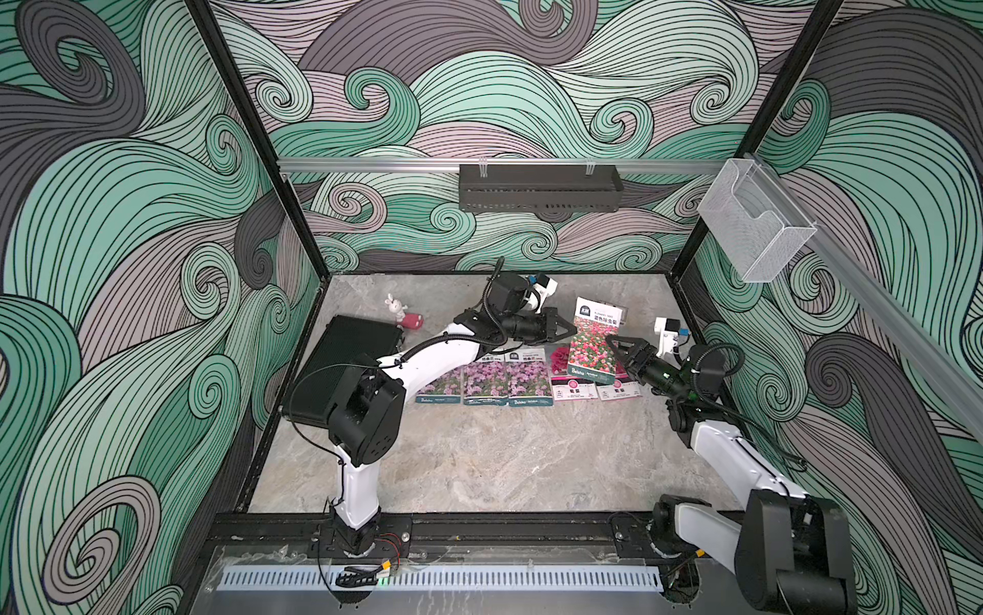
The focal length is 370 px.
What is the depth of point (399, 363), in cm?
52.8
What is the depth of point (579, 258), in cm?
123.9
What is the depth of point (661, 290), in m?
1.20
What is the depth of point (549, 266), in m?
1.27
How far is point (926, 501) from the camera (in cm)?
57.3
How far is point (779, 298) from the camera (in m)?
0.85
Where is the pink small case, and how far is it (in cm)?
(410, 320), 110.2 cm
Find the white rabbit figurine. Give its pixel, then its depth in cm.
(396, 305), 104.7 cm
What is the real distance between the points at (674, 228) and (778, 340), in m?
0.44
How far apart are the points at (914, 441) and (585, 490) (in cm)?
54.5
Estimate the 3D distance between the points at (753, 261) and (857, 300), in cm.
18.3
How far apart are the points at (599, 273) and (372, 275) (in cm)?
76.5
